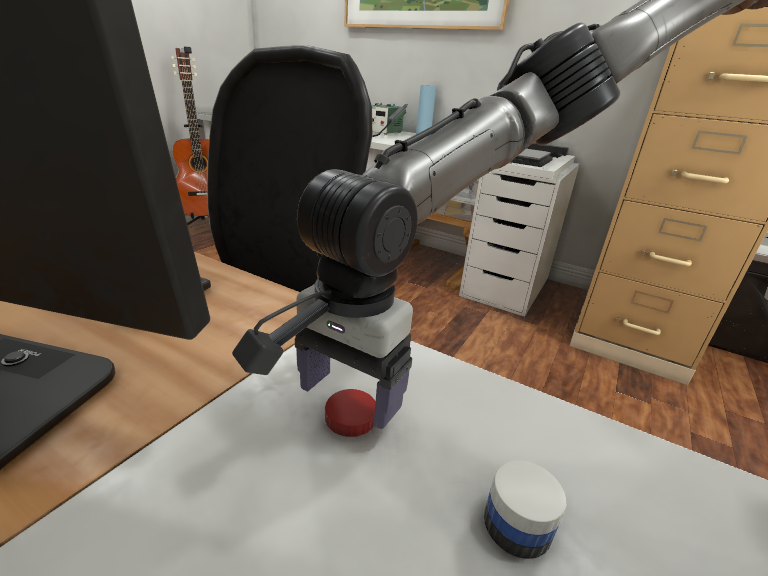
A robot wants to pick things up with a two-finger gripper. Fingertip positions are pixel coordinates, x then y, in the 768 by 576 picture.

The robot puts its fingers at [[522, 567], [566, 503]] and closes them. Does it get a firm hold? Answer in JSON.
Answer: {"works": true}

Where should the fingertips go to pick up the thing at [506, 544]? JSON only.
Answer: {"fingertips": [[476, 490], [569, 540]]}

